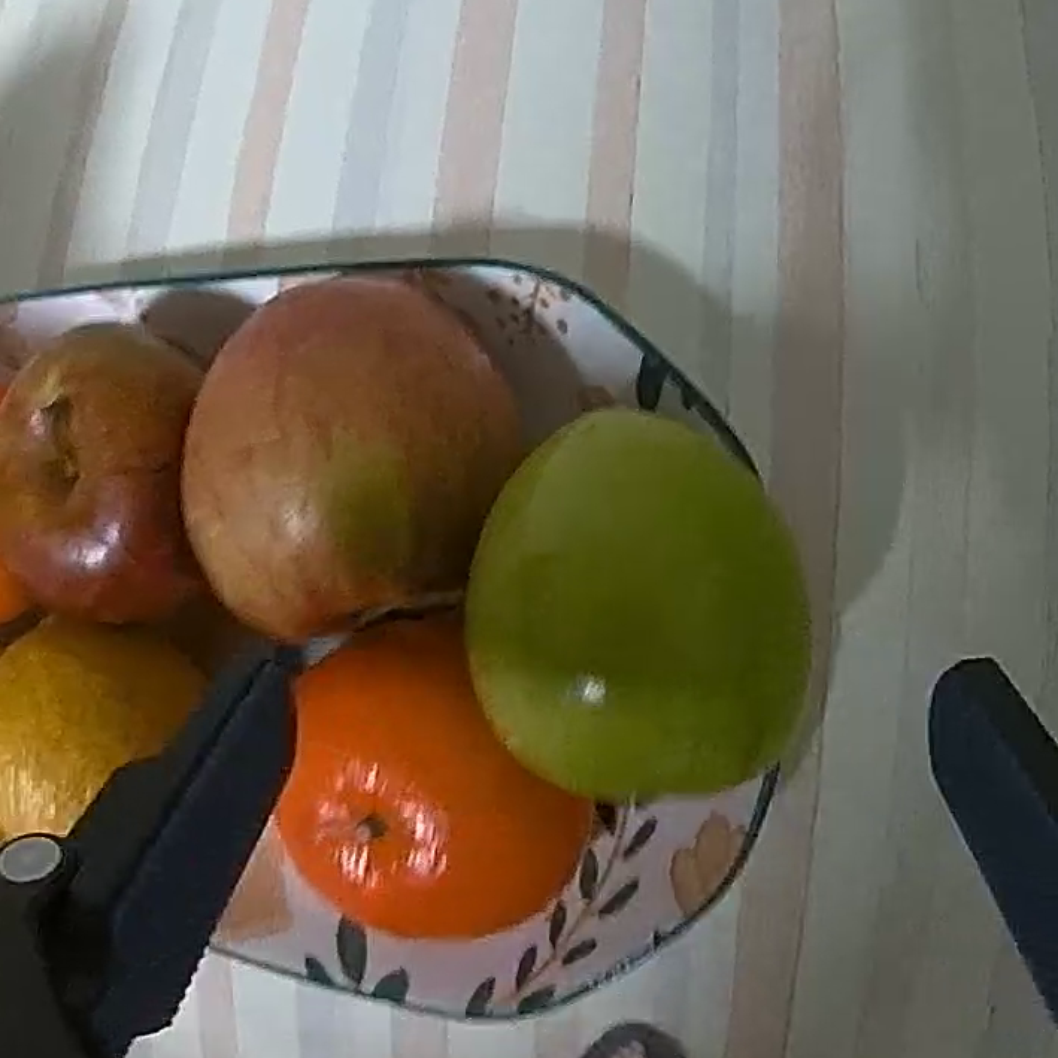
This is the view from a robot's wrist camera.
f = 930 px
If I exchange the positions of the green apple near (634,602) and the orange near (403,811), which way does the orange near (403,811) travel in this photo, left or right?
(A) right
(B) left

A

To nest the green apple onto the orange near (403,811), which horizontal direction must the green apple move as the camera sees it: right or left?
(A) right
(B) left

B

